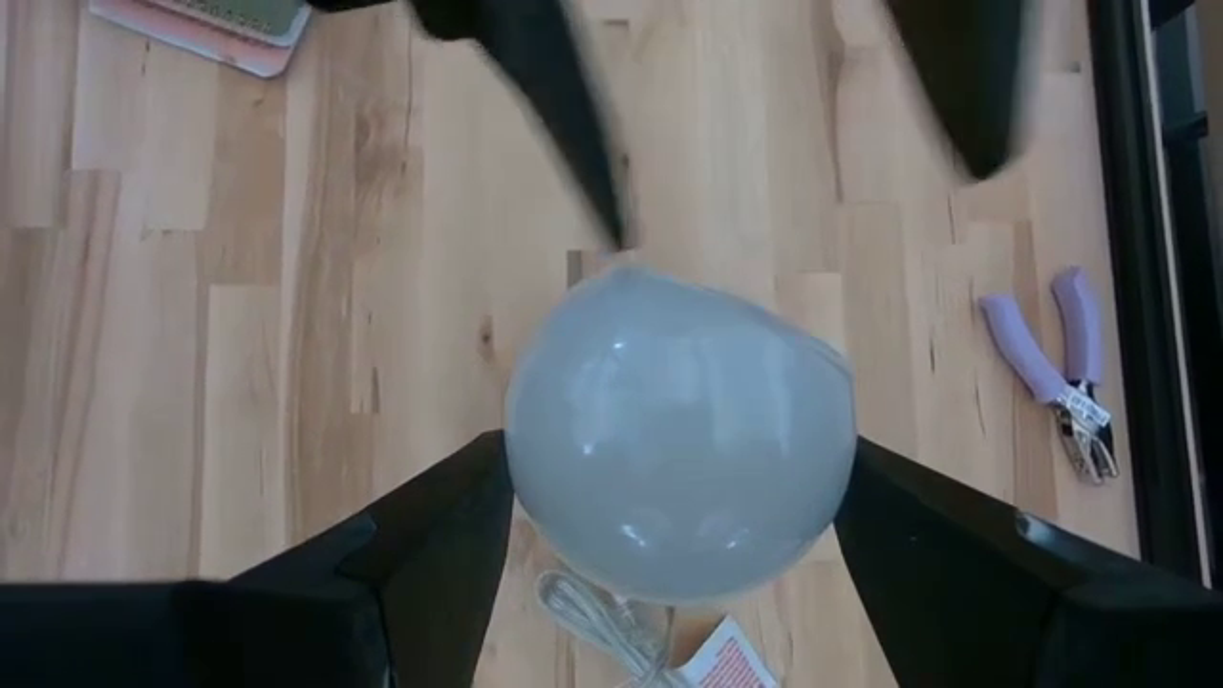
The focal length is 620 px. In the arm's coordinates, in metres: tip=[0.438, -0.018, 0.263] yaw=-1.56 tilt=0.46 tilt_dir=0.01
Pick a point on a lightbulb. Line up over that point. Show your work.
Lightbulb: pixel (679, 455)
Where the gripper would land: (674, 450)
Offset right in the image ≈ -0.001 m
Offset up in the image ≈ 0.001 m
Image right, in the arm's axes = (cos(yaw), sin(yaw)) = (cos(-1.56), sin(-1.56)) = (0.011, -1.000)
Image up, in the arm's axes = (-sin(yaw), cos(yaw)) = (1.000, 0.011)
Move = offset right × image right + offset up × image up = -0.001 × (0.011, -1.000) + 0.001 × (1.000, 0.011) = (0.001, 0.001) m
Goal = tip + move = (0.438, -0.018) + (0.001, 0.001) = (0.439, -0.017) m
Length of the move = √(0.001² + 0.001²) = 0.001 m
Lined up to begin with (within 0.02 m)? 0.001 < 0.02, so yes
